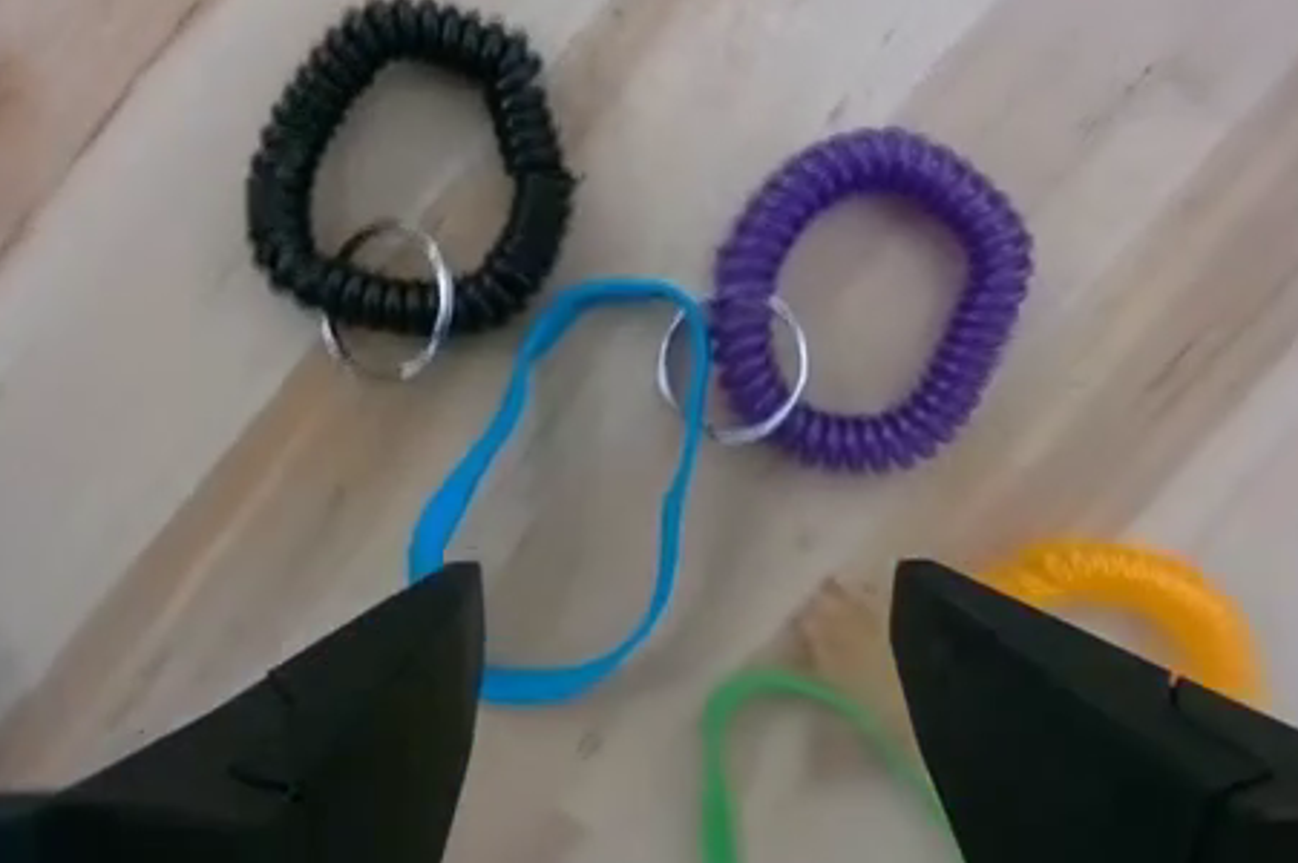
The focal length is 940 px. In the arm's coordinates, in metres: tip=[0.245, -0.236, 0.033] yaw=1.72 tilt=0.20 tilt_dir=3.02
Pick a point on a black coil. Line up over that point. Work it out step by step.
Black coil: pixel (395, 30)
Going straight down, the gripper lands at: (661, 506)
Offset right in the picture ≈ -0.038 m
Offset up in the picture ≈ 0.074 m
Picture right, in the arm's axes = (cos(yaw), sin(yaw)) = (cos(1.72), sin(1.72)) = (-0.149, 0.989)
Picture up, in the arm's axes = (-sin(yaw), cos(yaw)) = (-0.989, -0.149)
Move = offset right · picture right + offset up · picture up = -0.038 · (-0.149, 0.989) + 0.074 · (-0.989, -0.149) = (-0.068, -0.049) m
Target = tip + move = (0.245, -0.236) + (-0.068, -0.049) = (0.177, -0.285) m
Distance to move = √((-0.068)² + (-0.049)²) = 0.084 m
Already lined up (within 0.02 m)? 0.084 ≥ 0.02, so no
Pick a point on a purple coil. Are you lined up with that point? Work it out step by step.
Purple coil: pixel (887, 162)
Going straight down, the gripper lands at: (661, 506)
Offset right in the picture ≈ 0.034 m
Offset up in the picture ≈ 0.054 m
Picture right, in the arm's axes = (cos(yaw), sin(yaw)) = (cos(1.72), sin(1.72)) = (-0.149, 0.989)
Picture up, in the arm's axes = (-sin(yaw), cos(yaw)) = (-0.989, -0.149)
Move = offset right · picture right + offset up · picture up = 0.034 · (-0.149, 0.989) + 0.054 · (-0.989, -0.149) = (-0.058, 0.026) m
Target = tip + move = (0.245, -0.236) + (-0.058, 0.026) = (0.187, -0.210) m
Distance to move = √((-0.058)² + 0.026²) = 0.064 m
Lined up (within 0.02 m)? 0.064 ≥ 0.02, so no
